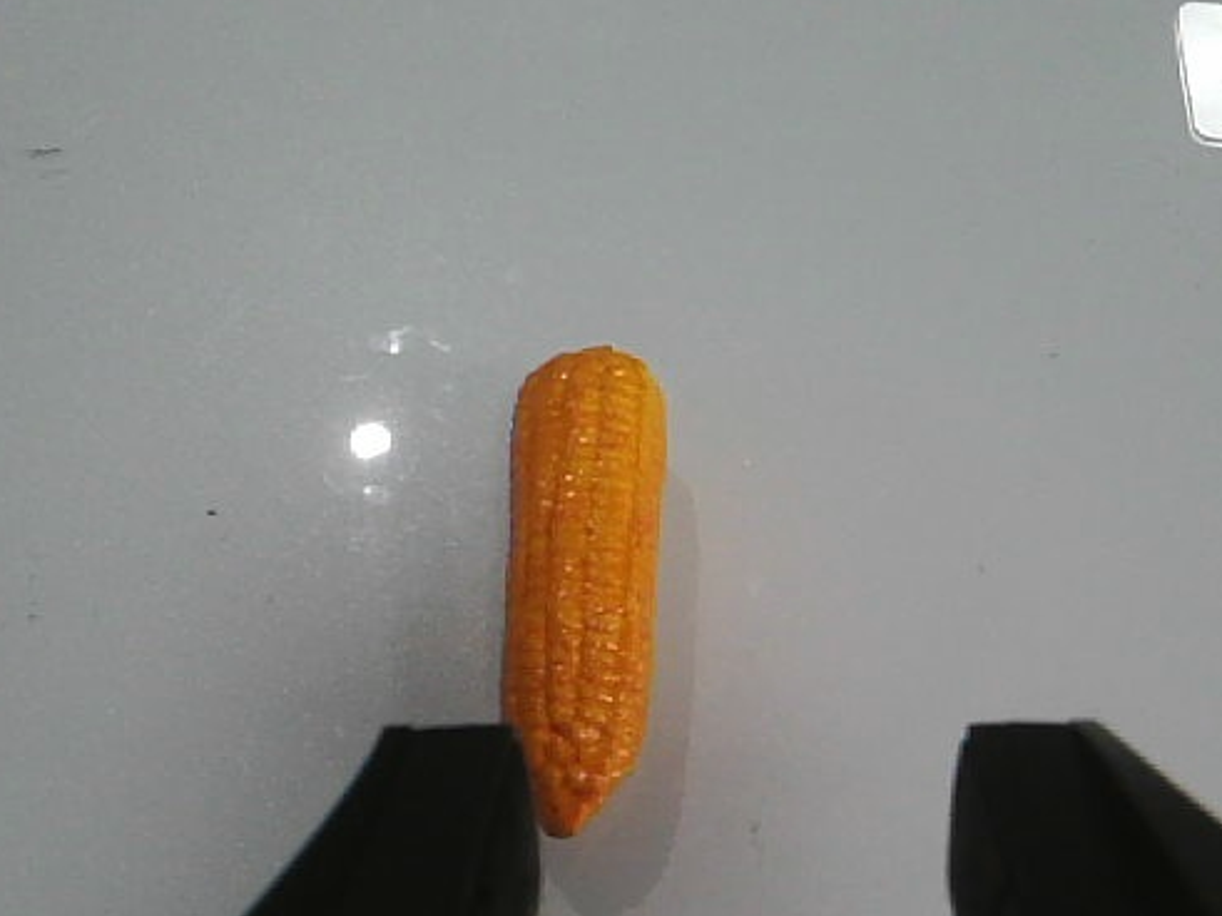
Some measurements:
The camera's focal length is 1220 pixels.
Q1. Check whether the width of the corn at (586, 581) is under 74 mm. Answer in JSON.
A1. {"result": true}

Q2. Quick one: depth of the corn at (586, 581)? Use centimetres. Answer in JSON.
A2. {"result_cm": 32.0}

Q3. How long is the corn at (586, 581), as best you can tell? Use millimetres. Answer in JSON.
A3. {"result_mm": 134}

